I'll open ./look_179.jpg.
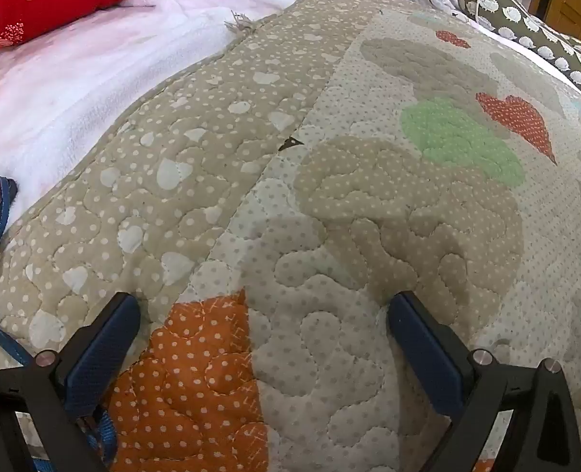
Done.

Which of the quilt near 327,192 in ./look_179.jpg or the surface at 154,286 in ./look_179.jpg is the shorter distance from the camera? the surface at 154,286 in ./look_179.jpg
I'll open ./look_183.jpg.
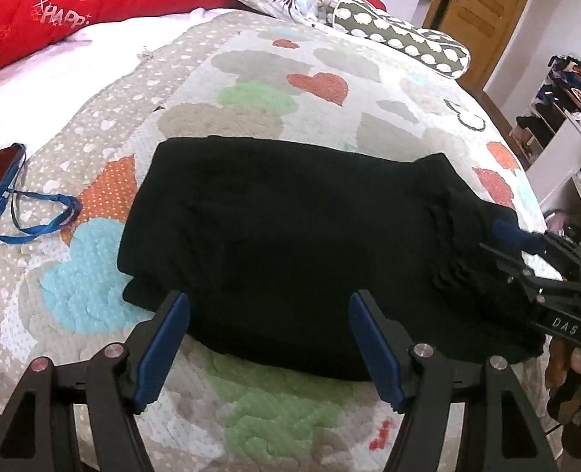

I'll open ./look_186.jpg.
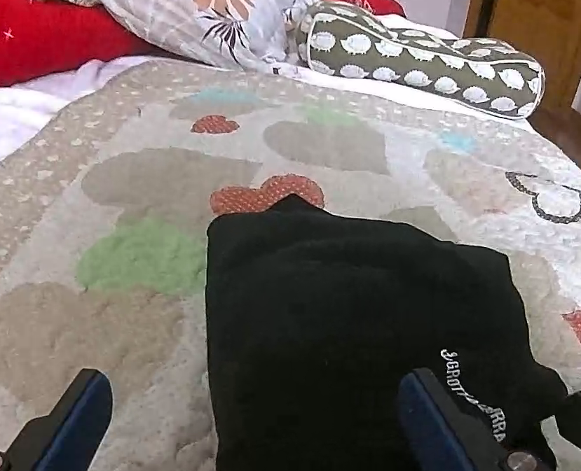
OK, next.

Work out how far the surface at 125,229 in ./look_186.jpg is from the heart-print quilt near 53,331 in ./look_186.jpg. 99 mm
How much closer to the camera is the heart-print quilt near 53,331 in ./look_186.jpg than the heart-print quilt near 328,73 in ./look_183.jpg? 157 mm
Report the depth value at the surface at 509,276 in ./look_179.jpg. 111 mm
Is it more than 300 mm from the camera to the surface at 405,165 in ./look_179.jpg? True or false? false
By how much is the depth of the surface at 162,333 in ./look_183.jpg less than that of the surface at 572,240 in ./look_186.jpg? 270 mm
